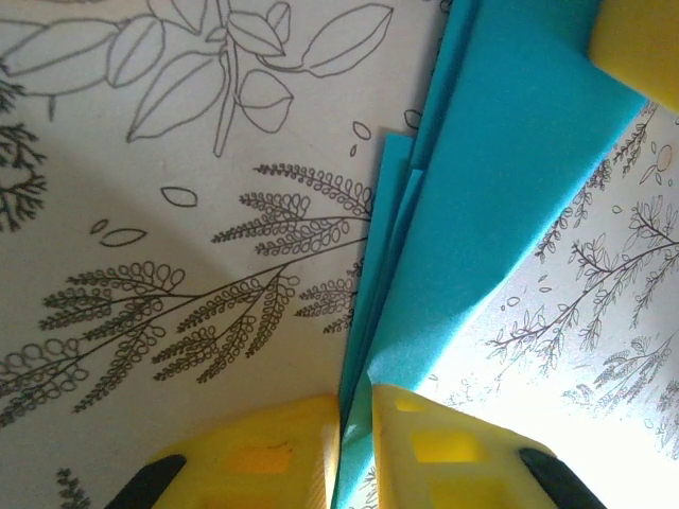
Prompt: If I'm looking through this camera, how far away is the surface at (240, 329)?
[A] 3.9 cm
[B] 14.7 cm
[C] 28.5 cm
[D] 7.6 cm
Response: D

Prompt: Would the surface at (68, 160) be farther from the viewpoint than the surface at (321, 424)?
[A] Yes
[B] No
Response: B

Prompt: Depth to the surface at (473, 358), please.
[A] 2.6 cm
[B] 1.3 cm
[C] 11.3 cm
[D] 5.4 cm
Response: C

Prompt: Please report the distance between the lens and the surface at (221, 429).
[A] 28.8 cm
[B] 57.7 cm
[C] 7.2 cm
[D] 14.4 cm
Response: C

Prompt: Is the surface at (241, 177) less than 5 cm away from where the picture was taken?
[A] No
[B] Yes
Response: A

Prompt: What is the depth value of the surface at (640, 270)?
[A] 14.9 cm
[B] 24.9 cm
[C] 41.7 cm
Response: A

